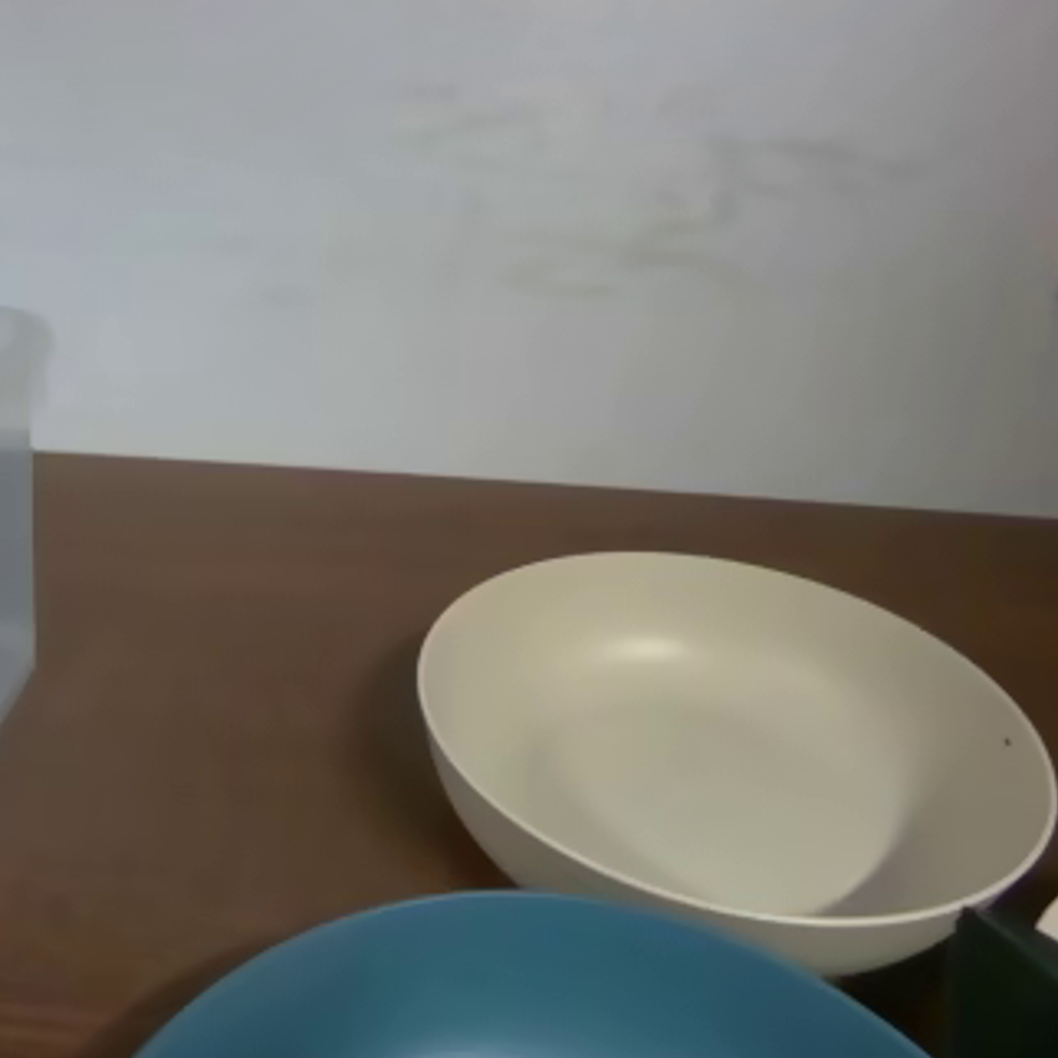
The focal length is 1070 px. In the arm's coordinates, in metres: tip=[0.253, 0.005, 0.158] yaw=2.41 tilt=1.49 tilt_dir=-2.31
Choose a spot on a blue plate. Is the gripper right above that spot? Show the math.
Blue plate: at (494, 1036)
Going straight down, the gripper lands: below the picture
Error right in the picture ~ 0.034 m
Error up in the picture ~ 0.114 m
Picture right, in the arm's axes = (cos(yaw), sin(yaw)) = (cos(2.41), sin(2.41)) = (-0.744, 0.668)
Picture up, in the arm's axes = (-sin(yaw), cos(yaw)) = (-0.668, -0.744)
Move = error right * picture right + error up * picture up = 0.034 * (-0.744, 0.668) + 0.114 * (-0.668, -0.744) = (-0.101, -0.062) m
New position = tip + move = (0.253, 0.005) + (-0.101, -0.062) = (0.152, -0.057) m
Distance to move = sqrt((-0.101)**2 + (-0.062)**2) = 0.119 m
Lined up (within 0.02 m)? 0.119 >= 0.02, so no
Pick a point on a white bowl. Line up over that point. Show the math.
White bowl: at (734, 757)
Going straight down, the gripper lands: below the picture
Error right in the picture ~ 0.139 m
Error up in the picture ~ 0.255 m
Picture right, in the arm's axes = (cos(yaw), sin(yaw)) = (cos(2.41), sin(2.41)) = (-0.744, 0.668)
Picture up, in the arm's axes = (-sin(yaw), cos(yaw)) = (-0.668, -0.744)
Move = error right * picture right + error up * picture up = 0.139 * (-0.744, 0.668) + 0.255 * (-0.668, -0.744) = (-0.274, -0.097) m
New position = tip + move = (0.253, 0.005) + (-0.274, -0.097) = (-0.021, -0.092) m
Distance to move = sqrt((-0.274)**2 + (-0.097)**2) = 0.291 m
Lined up before moving (within 0.02 m)? 0.291 >= 0.02, so no
